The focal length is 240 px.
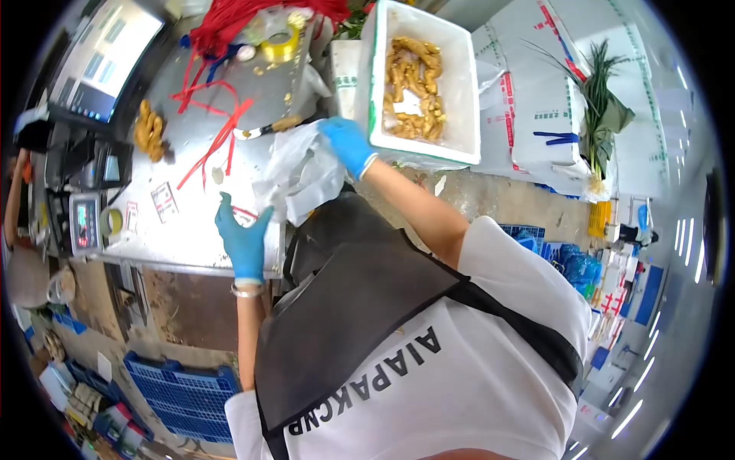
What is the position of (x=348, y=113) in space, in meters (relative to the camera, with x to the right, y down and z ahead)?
(-0.047, -0.375, 0.711)

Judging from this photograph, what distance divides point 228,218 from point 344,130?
0.247 meters

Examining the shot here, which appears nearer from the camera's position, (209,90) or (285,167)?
(285,167)

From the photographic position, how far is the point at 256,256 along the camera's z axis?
1.141 feet

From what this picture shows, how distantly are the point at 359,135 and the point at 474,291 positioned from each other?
30.7 centimetres

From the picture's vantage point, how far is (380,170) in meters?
0.378

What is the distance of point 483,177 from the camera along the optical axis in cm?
171.1

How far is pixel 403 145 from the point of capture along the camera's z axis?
555mm

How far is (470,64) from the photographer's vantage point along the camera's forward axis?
0.591 meters

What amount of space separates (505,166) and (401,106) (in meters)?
0.776

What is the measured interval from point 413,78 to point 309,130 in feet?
1.895

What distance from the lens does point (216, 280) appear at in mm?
709

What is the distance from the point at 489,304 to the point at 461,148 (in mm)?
612

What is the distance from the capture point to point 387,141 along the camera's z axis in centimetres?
54.6

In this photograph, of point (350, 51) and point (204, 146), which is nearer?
point (204, 146)

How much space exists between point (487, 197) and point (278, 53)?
1.833 m

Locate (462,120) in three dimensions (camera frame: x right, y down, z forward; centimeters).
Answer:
(33.3, -35.6, 67.8)

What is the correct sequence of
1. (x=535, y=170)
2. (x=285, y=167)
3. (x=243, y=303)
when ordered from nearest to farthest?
(x=243, y=303)
(x=285, y=167)
(x=535, y=170)

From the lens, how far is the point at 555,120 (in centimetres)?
69.5

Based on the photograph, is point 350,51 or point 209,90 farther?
point 350,51

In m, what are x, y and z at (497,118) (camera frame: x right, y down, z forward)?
(0.819, -0.662, 1.147)

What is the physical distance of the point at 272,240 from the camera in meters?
0.593

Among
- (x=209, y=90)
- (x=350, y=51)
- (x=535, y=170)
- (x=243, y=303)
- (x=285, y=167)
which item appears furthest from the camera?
(x=535, y=170)
